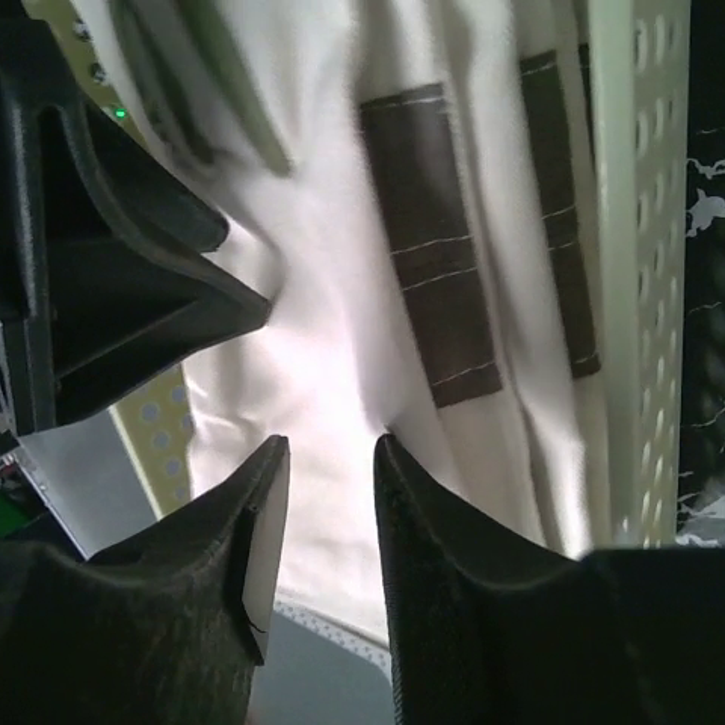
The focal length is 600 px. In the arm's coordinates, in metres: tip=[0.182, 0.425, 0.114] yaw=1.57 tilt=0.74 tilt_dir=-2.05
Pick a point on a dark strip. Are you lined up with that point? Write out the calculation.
Dark strip: at (429, 275)
Where the gripper would land if it went straight down: (383, 408)
Gap right in the image ≈ 0.002 m
Gap up in the image ≈ 0.034 m
Image right, in the arm's axes = (cos(yaw), sin(yaw)) = (cos(1.57), sin(1.57)) = (0.001, 1.000)
Image up, in the arm's axes = (-sin(yaw), cos(yaw)) = (-1.000, 0.001)
Move = gap right * image right + gap up * image up = 0.002 * (0.001, 1.000) + 0.034 * (-1.000, 0.001) = (-0.034, 0.002) m
Goal = tip + move = (0.182, 0.425) + (-0.034, 0.002) = (0.148, 0.427) m
Length of the move = sqrt((-0.034)^2 + 0.002^2) = 0.034 m
Lined up (within 0.02 m)? 0.034 >= 0.02, so no
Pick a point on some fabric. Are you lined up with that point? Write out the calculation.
Fabric: at (252, 97)
Where the gripper would land if it went straight down: (383, 408)
Gap right in the image ≈ -0.057 m
Gap up in the image ≈ 0.073 m
Image right, in the arm's axes = (cos(yaw), sin(yaw)) = (cos(1.57), sin(1.57)) = (0.001, 1.000)
Image up, in the arm's axes = (-sin(yaw), cos(yaw)) = (-1.000, 0.001)
Move = gap right * image right + gap up * image up = -0.057 * (0.001, 1.000) + 0.073 * (-1.000, 0.001) = (-0.073, -0.057) m
Goal = tip + move = (0.182, 0.425) + (-0.073, -0.057) = (0.109, 0.368) m
Length of the move = sqrt((-0.073)^2 + (-0.057)^2) = 0.093 m
Lined up (within 0.02 m)? 0.093 >= 0.02, so no
